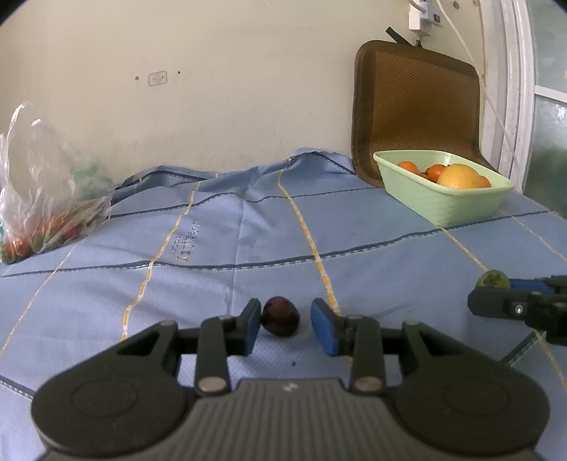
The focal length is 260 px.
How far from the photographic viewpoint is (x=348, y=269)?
216 millimetres

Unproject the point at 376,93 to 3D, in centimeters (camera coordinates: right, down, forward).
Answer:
(16.1, -27.9, 41.4)

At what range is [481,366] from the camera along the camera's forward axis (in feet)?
0.179

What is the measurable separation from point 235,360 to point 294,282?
0.267ft

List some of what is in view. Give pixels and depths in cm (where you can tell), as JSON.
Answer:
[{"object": "clear plastic bag", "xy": [46, 199]}, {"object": "small dark plum-like fruit", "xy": [281, 316], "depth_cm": 15.1}, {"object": "brown cushion", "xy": [415, 110], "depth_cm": 44.3}, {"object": "blue cloth", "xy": [248, 241], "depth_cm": 26.5}]

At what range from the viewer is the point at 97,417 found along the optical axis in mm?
37

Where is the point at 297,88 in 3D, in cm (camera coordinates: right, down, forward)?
(1.5, -27.5, 41.1)

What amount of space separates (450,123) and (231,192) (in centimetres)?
50.5

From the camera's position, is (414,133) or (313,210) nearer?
(313,210)

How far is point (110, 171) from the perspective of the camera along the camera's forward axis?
40.2 cm

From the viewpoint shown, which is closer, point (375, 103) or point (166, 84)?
point (166, 84)

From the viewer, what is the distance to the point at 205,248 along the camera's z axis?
0.846ft

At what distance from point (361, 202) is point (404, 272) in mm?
160

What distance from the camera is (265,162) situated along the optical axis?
47.3 cm

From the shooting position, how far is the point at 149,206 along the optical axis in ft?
1.213

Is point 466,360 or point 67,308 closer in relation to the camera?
point 466,360

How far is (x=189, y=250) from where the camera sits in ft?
0.839

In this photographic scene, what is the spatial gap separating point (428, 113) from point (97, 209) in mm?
652
